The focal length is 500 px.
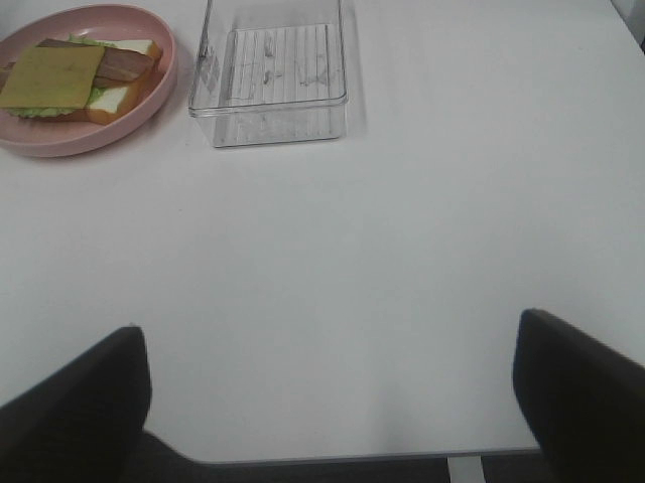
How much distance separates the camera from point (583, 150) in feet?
1.34

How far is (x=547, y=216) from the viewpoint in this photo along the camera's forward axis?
376 mm

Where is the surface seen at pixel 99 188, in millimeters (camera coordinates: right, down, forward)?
(-190, -29, 430)

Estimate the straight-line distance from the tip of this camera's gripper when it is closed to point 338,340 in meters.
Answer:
0.22

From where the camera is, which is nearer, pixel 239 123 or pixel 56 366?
pixel 56 366

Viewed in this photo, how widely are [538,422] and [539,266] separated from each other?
0.873ft

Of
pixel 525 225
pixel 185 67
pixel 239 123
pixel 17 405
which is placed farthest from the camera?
pixel 185 67

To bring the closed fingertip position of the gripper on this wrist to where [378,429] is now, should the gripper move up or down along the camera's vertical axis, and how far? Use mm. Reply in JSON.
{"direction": "down", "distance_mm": 92}

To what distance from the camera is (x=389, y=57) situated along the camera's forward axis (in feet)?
1.62

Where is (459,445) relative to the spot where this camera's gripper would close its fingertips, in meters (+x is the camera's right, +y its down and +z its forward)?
(0.079, 0.098, 0.176)

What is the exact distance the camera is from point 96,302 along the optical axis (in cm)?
36.8

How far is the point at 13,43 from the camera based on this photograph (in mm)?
529

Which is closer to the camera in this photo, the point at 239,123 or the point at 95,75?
the point at 239,123

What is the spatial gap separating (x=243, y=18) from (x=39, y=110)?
22.8 centimetres

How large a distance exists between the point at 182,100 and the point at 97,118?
7.8cm

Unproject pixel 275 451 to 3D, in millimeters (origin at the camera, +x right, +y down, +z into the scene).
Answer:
(-28, 136, 302)

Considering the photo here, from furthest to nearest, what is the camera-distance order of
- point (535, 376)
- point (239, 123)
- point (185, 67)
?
point (185, 67) → point (239, 123) → point (535, 376)

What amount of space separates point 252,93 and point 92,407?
42.4cm

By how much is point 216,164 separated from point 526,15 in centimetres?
34.3

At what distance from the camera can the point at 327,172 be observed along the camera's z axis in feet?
1.37

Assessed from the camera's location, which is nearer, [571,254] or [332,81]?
[571,254]

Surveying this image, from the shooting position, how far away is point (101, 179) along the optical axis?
1.430 ft

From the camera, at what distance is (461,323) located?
1.102 feet

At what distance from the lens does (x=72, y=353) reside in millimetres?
348

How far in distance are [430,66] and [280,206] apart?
207 mm

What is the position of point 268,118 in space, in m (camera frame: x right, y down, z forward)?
(-0.045, -0.086, 0.413)

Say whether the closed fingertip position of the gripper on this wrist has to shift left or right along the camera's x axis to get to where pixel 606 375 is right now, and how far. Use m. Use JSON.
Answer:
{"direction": "right", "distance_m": 0.048}
